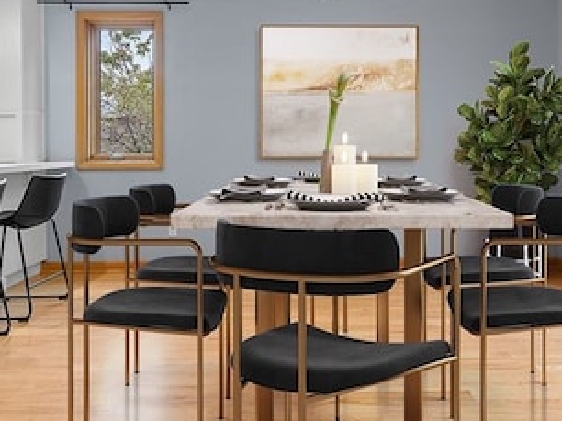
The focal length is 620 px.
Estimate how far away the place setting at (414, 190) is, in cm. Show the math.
Opposite edges: (379, 191), (457, 191)
True size ≈ 30.0 cm
Apparent size = 457 - 379 = 78 px
Distance from the camera = focal length · true size / apparent size = 620 · 30.0 / 78 = 238.5 cm
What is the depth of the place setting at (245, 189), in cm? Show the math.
Opposite edges: (209, 193), (288, 193)
True size ≈ 32.3 cm
Apparent size = 288 - 209 = 79 px
Distance from the camera = focal length · true size / apparent size = 620 · 32.3 / 79 = 253.5 cm
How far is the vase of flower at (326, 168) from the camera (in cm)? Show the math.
Opposite edges: (326, 149), (325, 193)
True size ≈ 17.6 cm
Apparent size = √((326 - 325)² + (193 - 149)²) = 44 px
Distance from the camera = focal length · true size / apparent size = 620 · 17.6 / 44 = 248.0 cm
